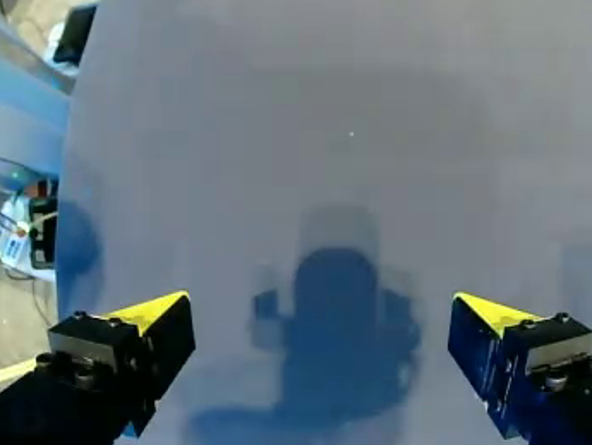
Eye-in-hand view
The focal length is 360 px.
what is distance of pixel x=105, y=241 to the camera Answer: Approx. 32 centimeters
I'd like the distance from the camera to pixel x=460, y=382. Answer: Approx. 27 centimeters
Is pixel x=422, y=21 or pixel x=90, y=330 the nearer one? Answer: Pixel x=90, y=330
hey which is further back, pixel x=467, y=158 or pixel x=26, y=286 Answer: Pixel x=26, y=286
